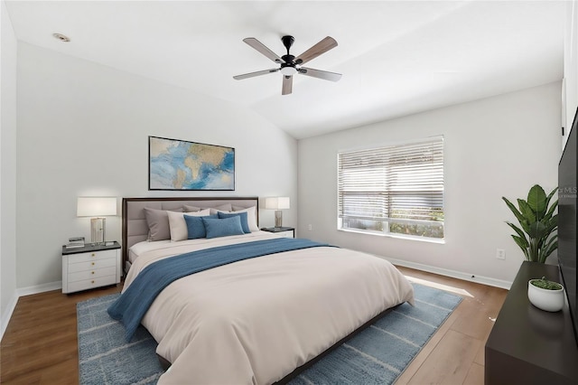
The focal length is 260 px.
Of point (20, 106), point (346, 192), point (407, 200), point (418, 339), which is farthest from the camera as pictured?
point (346, 192)

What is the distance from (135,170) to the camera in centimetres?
366

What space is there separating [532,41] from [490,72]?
0.49 meters

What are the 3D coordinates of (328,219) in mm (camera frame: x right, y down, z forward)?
(787, 534, 5309)

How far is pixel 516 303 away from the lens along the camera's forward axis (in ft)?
5.30

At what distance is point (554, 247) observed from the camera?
8.61ft

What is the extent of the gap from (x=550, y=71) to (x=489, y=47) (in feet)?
2.66

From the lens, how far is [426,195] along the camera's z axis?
397cm

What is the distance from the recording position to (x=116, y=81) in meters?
3.49

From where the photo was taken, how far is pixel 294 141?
5.84 meters

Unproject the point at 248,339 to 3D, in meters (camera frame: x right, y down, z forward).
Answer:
(-0.22, 0.80, 1.45)

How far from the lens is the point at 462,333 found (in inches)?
87.8

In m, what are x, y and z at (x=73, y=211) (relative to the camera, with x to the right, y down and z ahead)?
(-2.63, 0.24, 3.23)

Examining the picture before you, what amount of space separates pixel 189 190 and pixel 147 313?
242 centimetres

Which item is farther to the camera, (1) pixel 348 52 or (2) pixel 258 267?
(1) pixel 348 52

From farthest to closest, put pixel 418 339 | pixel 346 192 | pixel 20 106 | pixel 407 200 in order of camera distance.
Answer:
pixel 346 192
pixel 407 200
pixel 20 106
pixel 418 339

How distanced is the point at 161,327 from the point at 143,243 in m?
1.93

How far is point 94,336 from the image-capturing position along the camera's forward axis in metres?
2.12

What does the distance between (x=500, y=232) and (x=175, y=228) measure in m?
4.09

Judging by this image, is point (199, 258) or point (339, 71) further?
point (339, 71)

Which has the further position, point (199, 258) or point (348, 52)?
point (348, 52)

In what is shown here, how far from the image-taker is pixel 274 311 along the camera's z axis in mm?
1604

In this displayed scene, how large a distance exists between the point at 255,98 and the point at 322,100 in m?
1.15
